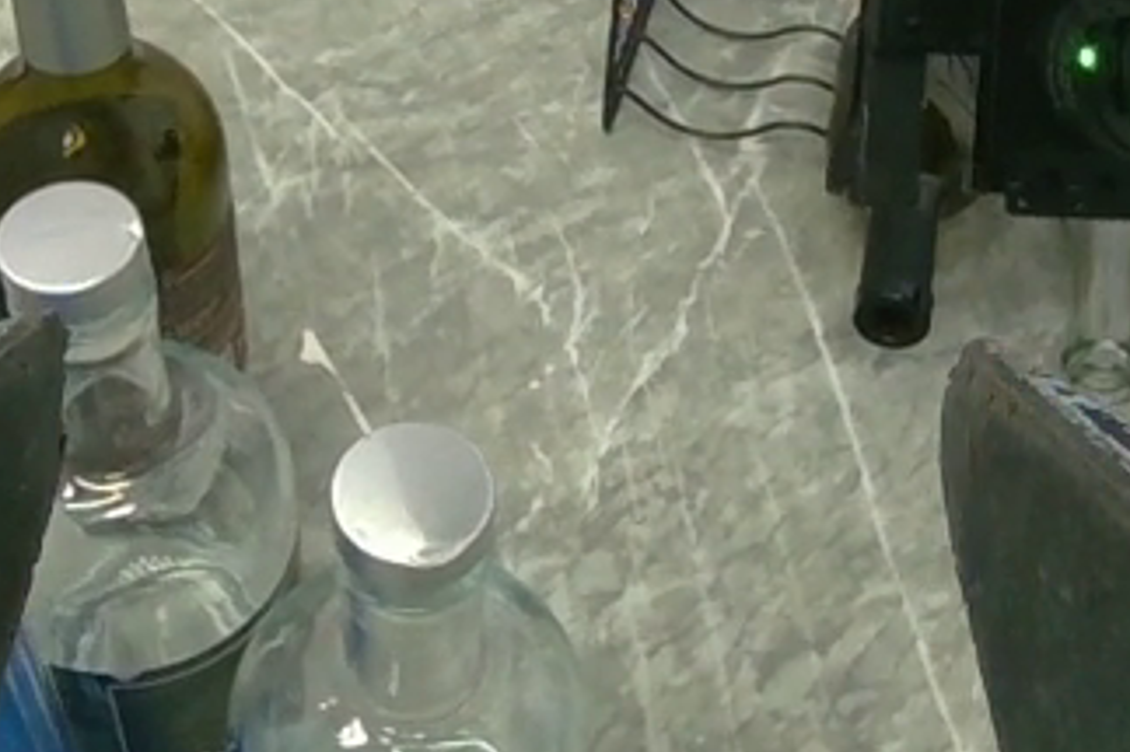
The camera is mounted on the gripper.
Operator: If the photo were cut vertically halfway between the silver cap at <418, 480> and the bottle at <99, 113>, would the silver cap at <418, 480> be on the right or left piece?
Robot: right
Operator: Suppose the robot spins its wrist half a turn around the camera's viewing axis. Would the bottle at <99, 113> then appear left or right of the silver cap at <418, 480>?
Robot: right
